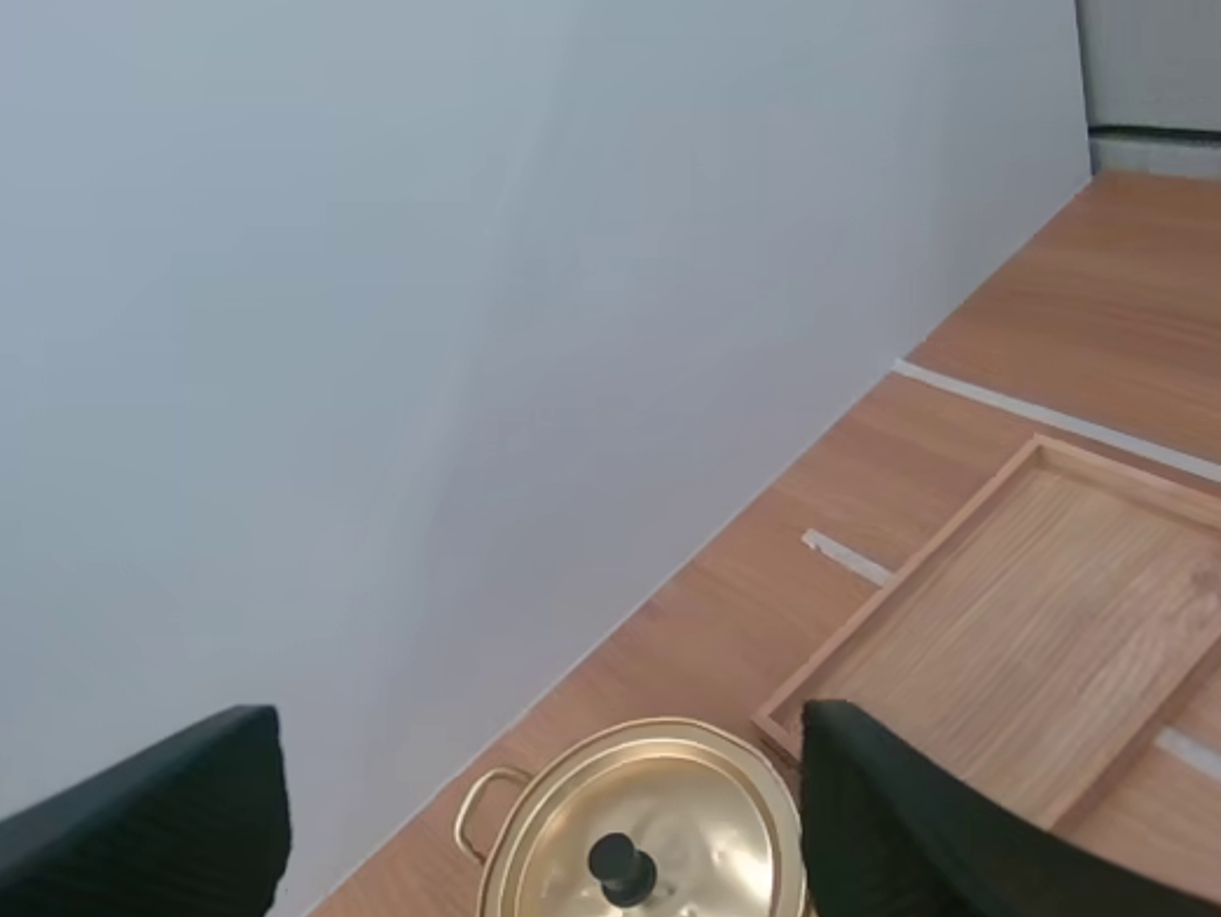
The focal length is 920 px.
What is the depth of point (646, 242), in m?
0.534
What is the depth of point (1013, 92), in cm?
67.0
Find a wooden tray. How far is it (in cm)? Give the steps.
Pixel: (1030, 653)
Endpoints: (934, 540), (1148, 743)
Apparent span = sqrt((1148 - 934)^2 + (743 - 540)^2) = 295 px
Actual span: about 16.4 cm
Depth = focal length * actual span / apparent span = 920 * 16.4 / 295 = 51.1 cm
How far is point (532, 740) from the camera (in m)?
0.612
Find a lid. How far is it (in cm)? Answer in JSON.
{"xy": [639, 913], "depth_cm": 41.8}
